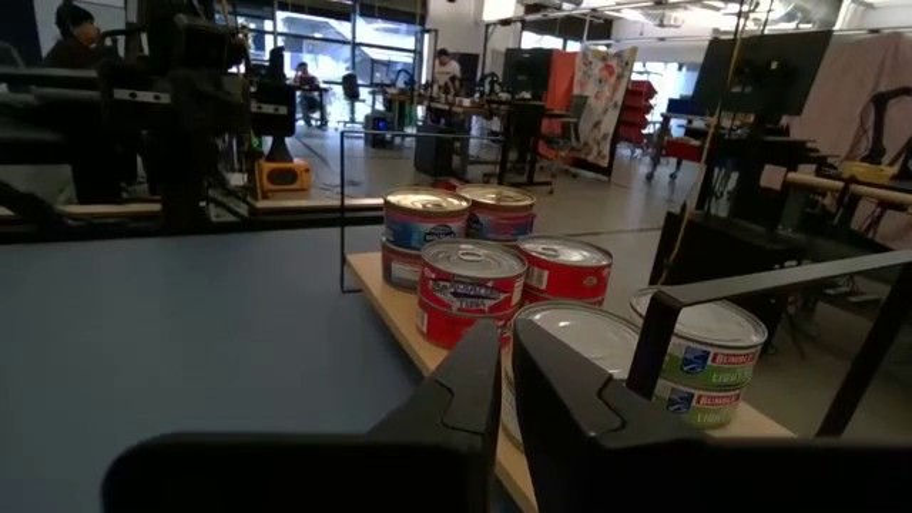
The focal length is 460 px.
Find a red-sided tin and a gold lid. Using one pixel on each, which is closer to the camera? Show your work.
Red-sided tin: pixel (473, 271), depth ~ 34.1 cm
Gold lid: pixel (492, 194), depth ~ 50.1 cm
Depths: 34.1 < 50.1
Closer: red-sided tin
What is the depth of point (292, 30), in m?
3.701
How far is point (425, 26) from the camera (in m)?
4.052
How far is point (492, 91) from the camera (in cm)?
451.5
